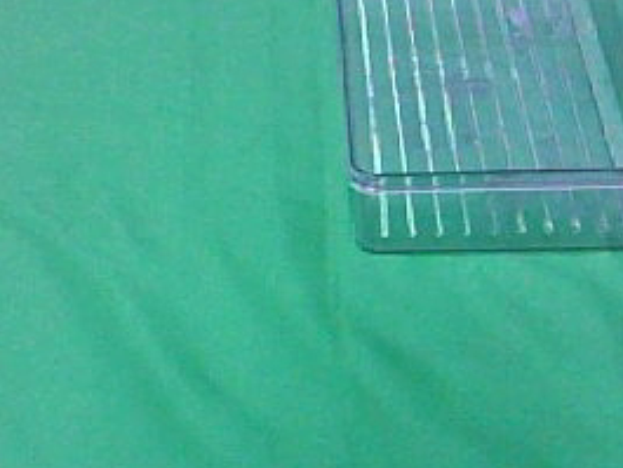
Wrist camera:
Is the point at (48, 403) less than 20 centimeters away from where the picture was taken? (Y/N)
N

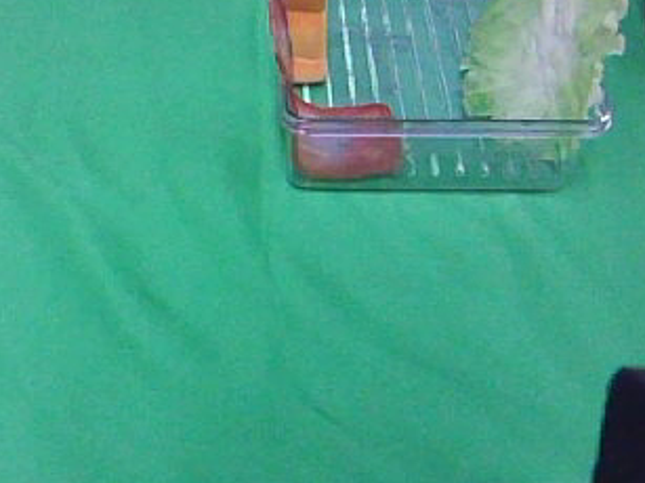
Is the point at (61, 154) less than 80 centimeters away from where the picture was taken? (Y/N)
Y

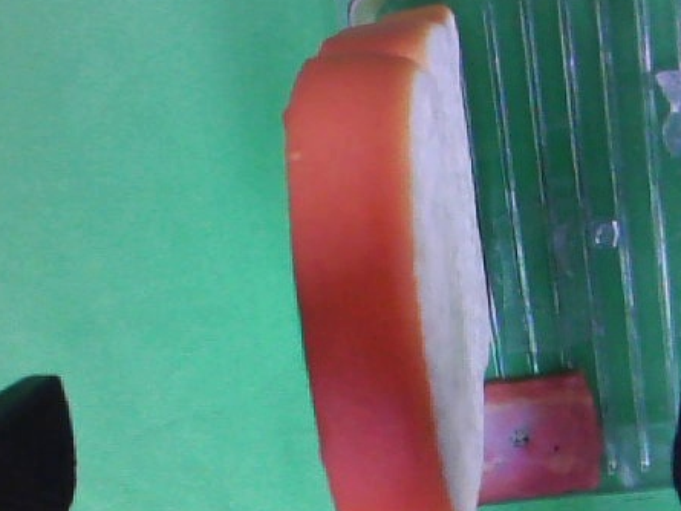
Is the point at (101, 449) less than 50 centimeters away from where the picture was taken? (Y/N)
Y

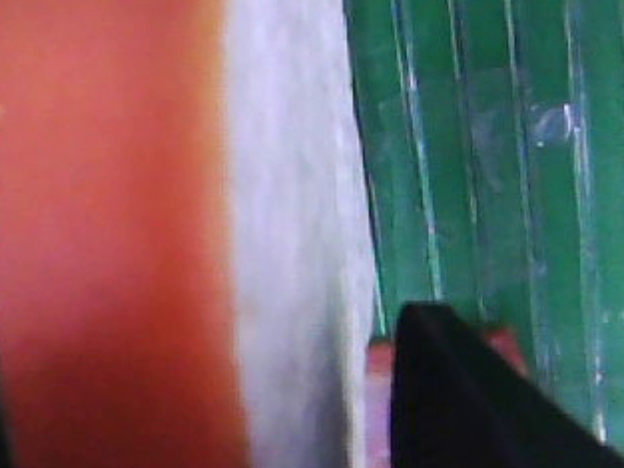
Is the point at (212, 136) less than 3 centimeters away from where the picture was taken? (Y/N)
N

